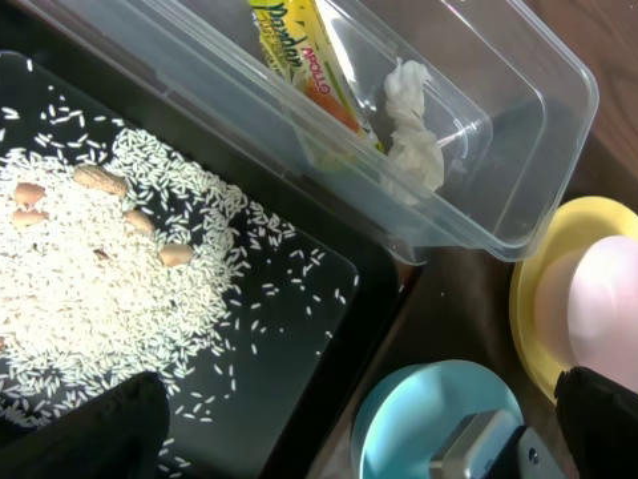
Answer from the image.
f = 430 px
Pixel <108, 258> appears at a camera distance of 256mm.
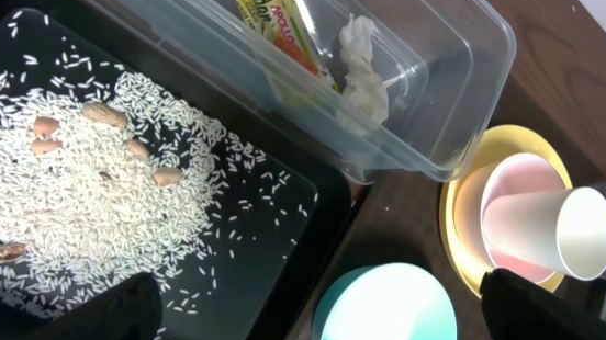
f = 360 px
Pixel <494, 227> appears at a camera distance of 337mm.
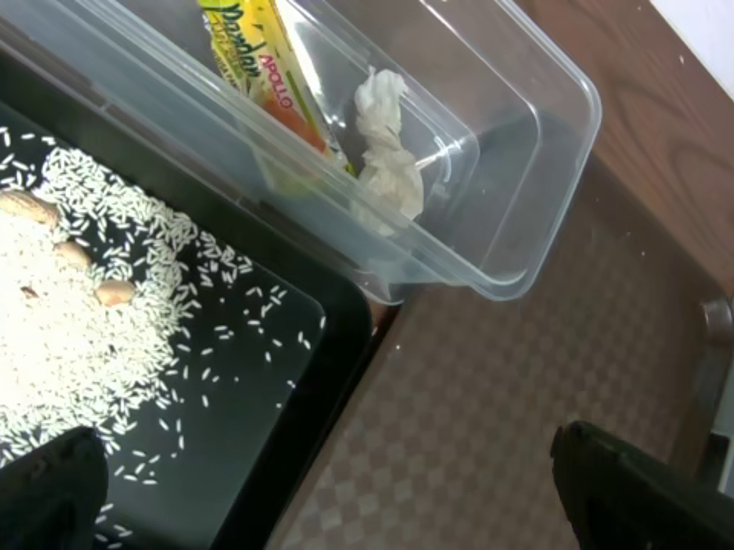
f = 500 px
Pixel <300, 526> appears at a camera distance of 283mm.
